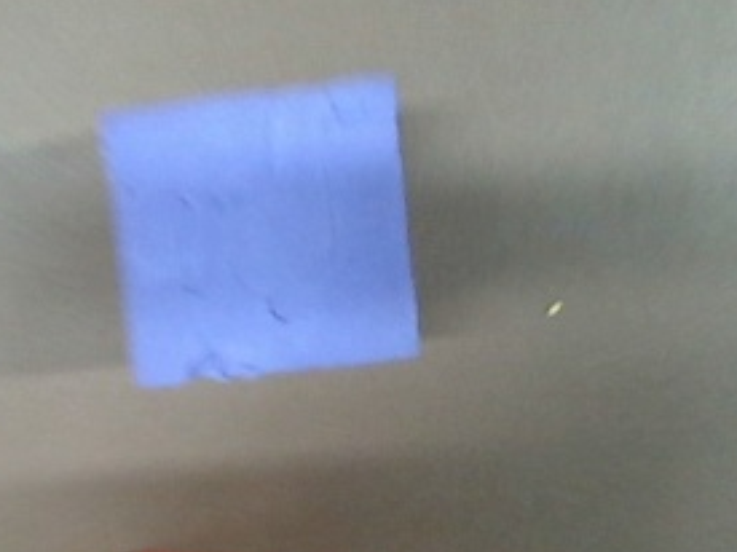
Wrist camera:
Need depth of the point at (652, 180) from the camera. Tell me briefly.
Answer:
Around 11.7 in.
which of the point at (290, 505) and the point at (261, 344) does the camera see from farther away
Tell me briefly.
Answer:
That would be the point at (290, 505).
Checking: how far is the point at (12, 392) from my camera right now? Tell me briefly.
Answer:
About 10.5 in.
